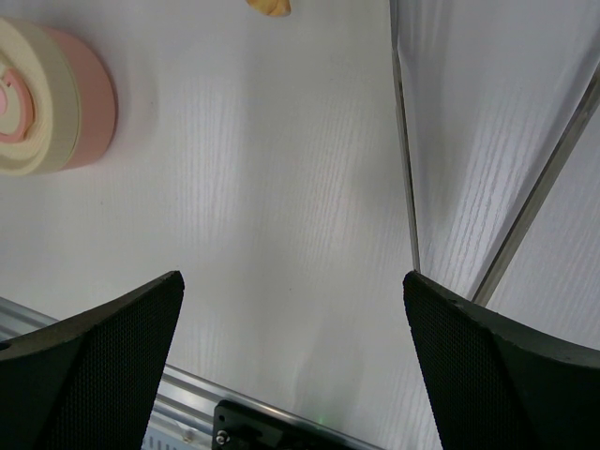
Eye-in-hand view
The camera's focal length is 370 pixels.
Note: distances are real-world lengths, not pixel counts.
The point at (451, 207) and the point at (407, 247) sit about 4.0 centimeters from each other.
By my estimate, the point at (451, 207) is 24.3 centimeters from the camera.
The distance from the point at (190, 380) to the point at (571, 292) is 33.7 centimeters.
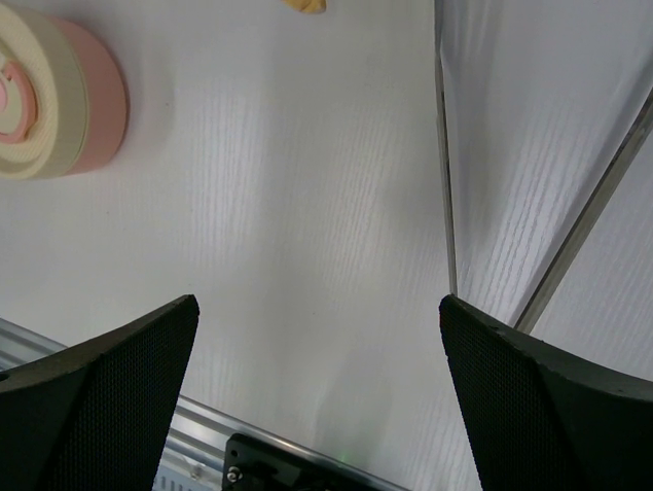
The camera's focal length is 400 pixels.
The point at (378, 36) and the point at (502, 466) sit about 22.8 centimeters from each other.
By my estimate, the point at (593, 137) is 21.6 centimeters from the camera.
The distance from the point at (593, 137) to the point at (51, 330) is 49.5 centimeters.
